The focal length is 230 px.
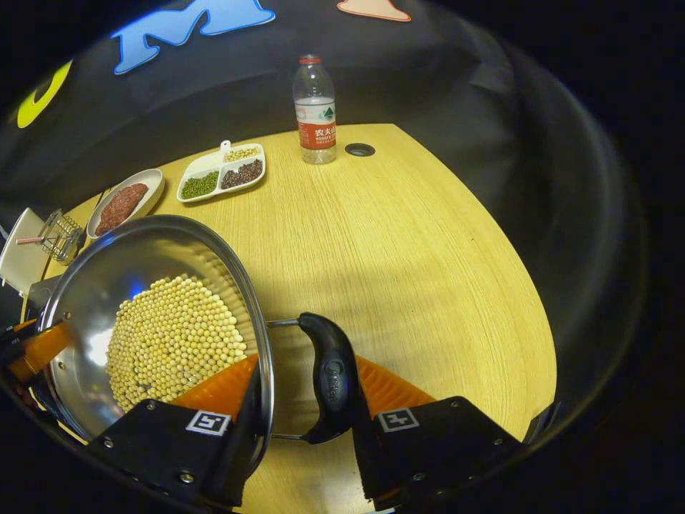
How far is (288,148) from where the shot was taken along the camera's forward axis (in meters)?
0.384

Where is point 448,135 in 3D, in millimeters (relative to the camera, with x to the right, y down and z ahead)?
(289, -344, 467)

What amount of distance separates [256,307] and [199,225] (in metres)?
0.085

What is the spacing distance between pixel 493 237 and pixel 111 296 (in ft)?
1.542

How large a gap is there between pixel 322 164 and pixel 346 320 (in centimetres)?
27.8

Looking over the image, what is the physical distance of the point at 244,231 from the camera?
26.1cm

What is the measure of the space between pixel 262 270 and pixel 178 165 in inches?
16.19

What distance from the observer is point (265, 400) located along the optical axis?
84mm

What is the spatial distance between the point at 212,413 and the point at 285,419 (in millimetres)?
120

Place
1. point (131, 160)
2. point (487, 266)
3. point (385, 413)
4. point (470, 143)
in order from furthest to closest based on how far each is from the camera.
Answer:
point (470, 143) > point (131, 160) > point (487, 266) > point (385, 413)

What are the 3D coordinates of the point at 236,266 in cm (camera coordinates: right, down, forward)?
(-5.8, 0.6, 11.7)

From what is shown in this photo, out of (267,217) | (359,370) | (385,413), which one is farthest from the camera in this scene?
(267,217)

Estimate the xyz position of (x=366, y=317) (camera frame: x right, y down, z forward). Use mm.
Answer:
(23, 61, 199)

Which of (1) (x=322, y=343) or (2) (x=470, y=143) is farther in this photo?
(2) (x=470, y=143)

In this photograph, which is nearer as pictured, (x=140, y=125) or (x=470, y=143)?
(x=140, y=125)

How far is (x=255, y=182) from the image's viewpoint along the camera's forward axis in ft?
0.986

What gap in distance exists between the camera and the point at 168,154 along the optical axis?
0.370 m

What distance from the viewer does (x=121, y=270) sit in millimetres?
151

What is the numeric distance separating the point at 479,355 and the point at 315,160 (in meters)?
0.367

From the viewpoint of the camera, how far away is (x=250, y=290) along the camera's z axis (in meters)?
0.110

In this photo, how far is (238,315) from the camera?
0.157 meters

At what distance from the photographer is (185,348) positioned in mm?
141

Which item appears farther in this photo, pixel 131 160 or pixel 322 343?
pixel 131 160
